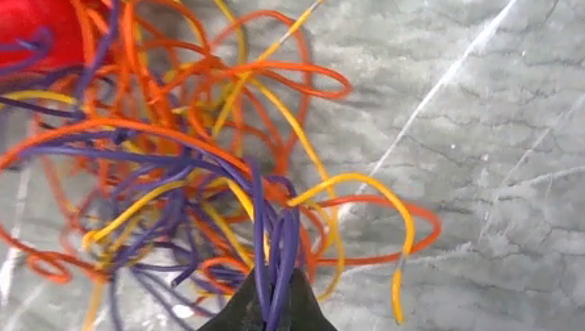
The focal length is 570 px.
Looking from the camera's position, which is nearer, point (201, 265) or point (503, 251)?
point (503, 251)

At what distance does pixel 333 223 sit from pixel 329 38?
62 millimetres

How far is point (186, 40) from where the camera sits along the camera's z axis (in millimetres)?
208

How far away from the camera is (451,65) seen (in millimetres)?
179

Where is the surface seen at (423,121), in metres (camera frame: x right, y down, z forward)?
(0.042, -0.014, 0.182)

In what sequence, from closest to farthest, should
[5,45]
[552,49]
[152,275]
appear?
[552,49], [5,45], [152,275]

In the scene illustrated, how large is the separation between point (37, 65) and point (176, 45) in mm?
46

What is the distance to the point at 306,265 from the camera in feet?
0.637

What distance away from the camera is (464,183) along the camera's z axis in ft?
0.586

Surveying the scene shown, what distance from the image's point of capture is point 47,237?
0.236 metres

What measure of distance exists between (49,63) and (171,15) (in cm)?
4.6

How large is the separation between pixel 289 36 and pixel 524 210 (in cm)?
9.5

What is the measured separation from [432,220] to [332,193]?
3.4cm

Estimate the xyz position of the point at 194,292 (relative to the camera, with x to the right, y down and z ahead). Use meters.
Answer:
(-0.037, 0.048, 0.213)

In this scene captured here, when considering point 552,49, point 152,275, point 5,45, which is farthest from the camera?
point 152,275

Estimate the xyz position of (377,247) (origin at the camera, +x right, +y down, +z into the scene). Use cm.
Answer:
(2.8, 2.8, 18.9)

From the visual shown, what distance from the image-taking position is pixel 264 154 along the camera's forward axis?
0.659 feet

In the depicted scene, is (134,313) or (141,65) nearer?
(141,65)

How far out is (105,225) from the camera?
22.2cm

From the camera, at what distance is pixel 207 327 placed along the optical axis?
9.9 cm

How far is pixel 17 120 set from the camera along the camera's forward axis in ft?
0.780

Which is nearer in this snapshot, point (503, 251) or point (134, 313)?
point (503, 251)

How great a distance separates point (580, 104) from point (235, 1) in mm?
117
